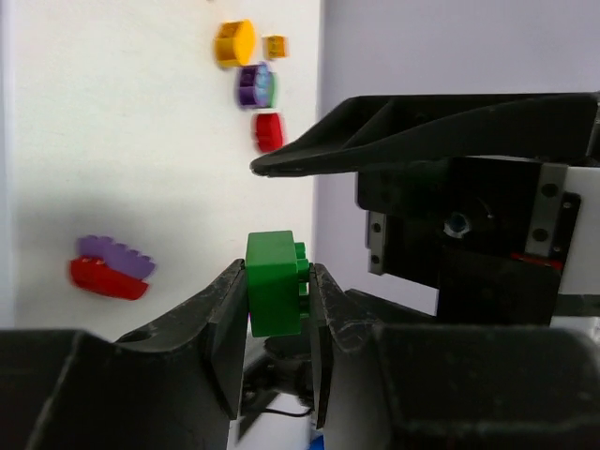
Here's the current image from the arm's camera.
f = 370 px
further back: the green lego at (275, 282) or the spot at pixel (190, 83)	the spot at pixel (190, 83)
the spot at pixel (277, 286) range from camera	5.3 inches
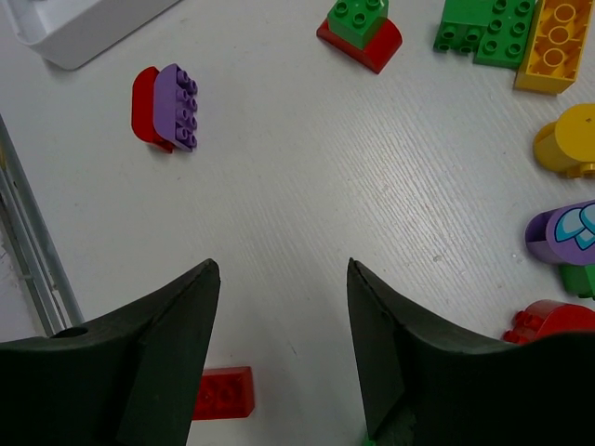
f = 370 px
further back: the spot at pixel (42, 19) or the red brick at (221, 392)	the spot at pixel (42, 19)
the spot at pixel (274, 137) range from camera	11.8 inches
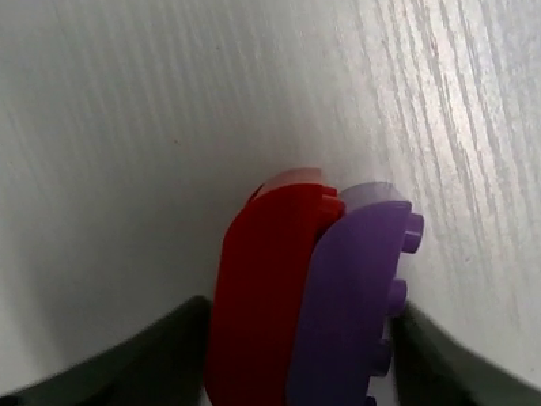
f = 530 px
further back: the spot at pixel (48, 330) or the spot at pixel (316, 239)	the spot at pixel (48, 330)
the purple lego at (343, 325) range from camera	4.6 inches
